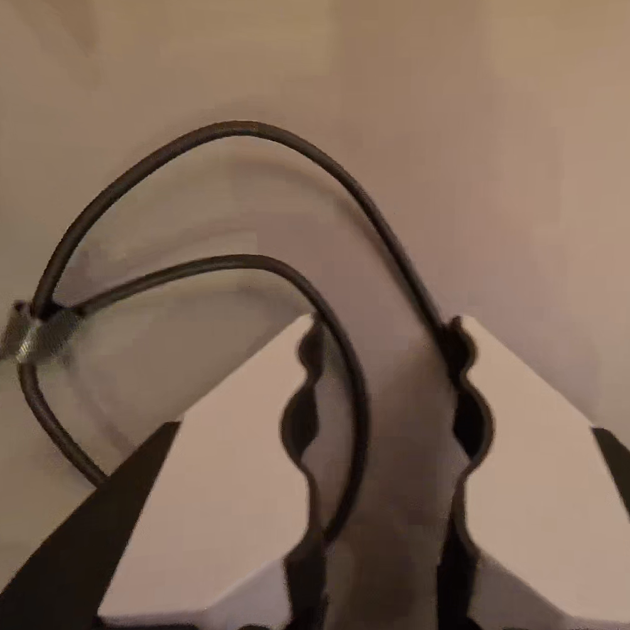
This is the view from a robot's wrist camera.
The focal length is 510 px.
extra depth of the spot at (124, 121) over the spot at (244, 490) (cm): 10
distance from camera to the spot at (571, 483) (cm): 7
viewer distance to the spot at (517, 403) (cm): 9
